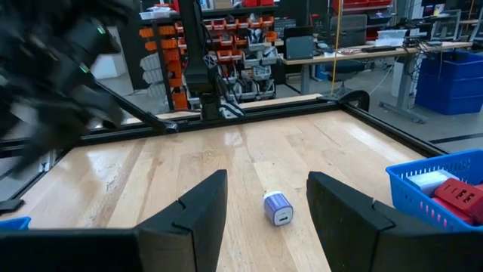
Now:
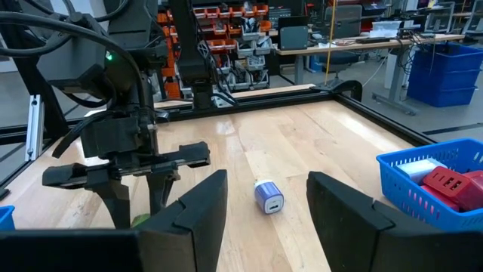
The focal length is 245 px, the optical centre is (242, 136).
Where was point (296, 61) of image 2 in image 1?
[302, 70]
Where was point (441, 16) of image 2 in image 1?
[447, 23]
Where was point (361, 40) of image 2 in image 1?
[366, 49]
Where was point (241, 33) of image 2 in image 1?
[247, 44]
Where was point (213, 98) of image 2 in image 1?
[221, 109]
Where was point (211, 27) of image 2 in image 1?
[218, 38]
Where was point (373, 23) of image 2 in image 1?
[379, 32]
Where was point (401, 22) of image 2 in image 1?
[406, 30]
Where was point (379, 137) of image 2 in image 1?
[388, 147]
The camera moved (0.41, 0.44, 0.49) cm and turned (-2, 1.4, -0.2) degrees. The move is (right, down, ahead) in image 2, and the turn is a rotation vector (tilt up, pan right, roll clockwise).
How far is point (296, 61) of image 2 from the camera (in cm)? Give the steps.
Same point in image 1: (302, 70)
Lens distortion: small
With the camera's turn undone = (302, 70) rotated by (2, -1.4, 0.2) degrees = (297, 61)
Shift in x = 297 - 296 = 1 px, too small to triangulate
Estimated depth ≈ 255.5 cm
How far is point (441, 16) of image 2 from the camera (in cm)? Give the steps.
Same point in image 1: (447, 23)
Lens distortion: small
With the camera's turn undone = (447, 23) rotated by (2, -1.4, 0.2) degrees = (441, 16)
Shift in x = 441 - 441 = 0 px, too small to triangulate
Estimated depth ≈ 520.8 cm
